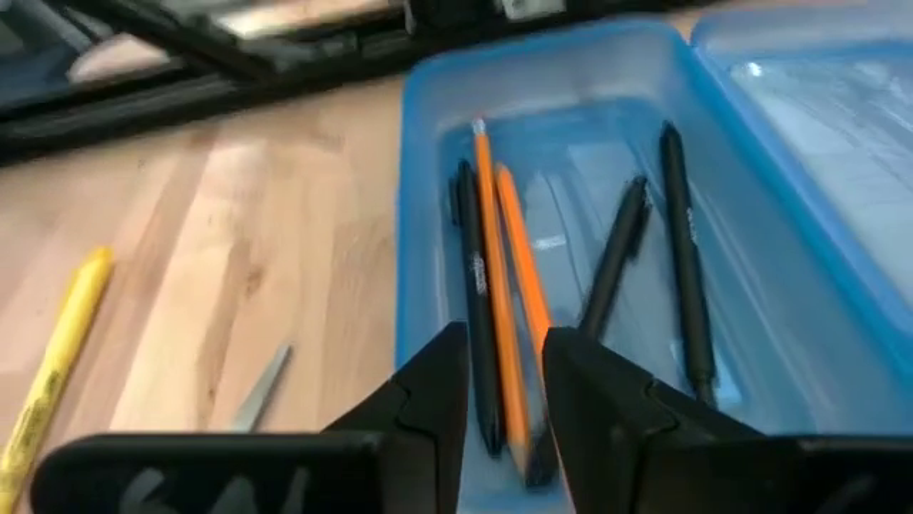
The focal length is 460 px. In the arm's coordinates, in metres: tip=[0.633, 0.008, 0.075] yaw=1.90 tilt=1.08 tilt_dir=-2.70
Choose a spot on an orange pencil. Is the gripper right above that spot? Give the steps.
Orange pencil: pixel (508, 350)
Going straight down, the gripper lands at: (529, 427)
Error right in the picture: about -0.005 m
Error up in the picture: about 0.027 m
Picture right, in the arm's axes = (cos(yaw), sin(yaw)) = (cos(1.90), sin(1.90)) = (-0.323, 0.946)
Picture up, in the arm's axes = (-sin(yaw), cos(yaw)) = (-0.946, -0.323)
Move = error right * picture right + error up * picture up = -0.005 * (-0.323, 0.946) + 0.027 * (-0.946, -0.323) = (-0.024, -0.013) m
New position = tip + move = (0.633, 0.008) + (-0.024, -0.013) = (0.609, -0.005) m
Distance to move = sqrt((-0.024)^2 + (-0.013)^2) = 0.027 m
Lined up (within 0.02 m)? 0.027 >= 0.02, so no
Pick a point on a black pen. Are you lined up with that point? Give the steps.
Black pen: pixel (467, 214)
Going straight down, the gripper lands at: (529, 427)
Error right in the picture: about -0.018 m
Error up in the picture: about 0.095 m
Picture right, in the arm's axes = (cos(yaw), sin(yaw)) = (cos(1.90), sin(1.90)) = (-0.323, 0.946)
Picture up, in the arm's axes = (-sin(yaw), cos(yaw)) = (-0.946, -0.323)
Move = error right * picture right + error up * picture up = -0.018 * (-0.323, 0.946) + 0.095 * (-0.946, -0.323) = (-0.084, -0.048) m
New position = tip + move = (0.633, 0.008) + (-0.084, -0.048) = (0.549, -0.040) m
Distance to move = sqrt((-0.084)^2 + (-0.048)^2) = 0.097 m
Lined up (within 0.02 m)? 0.097 >= 0.02, so no
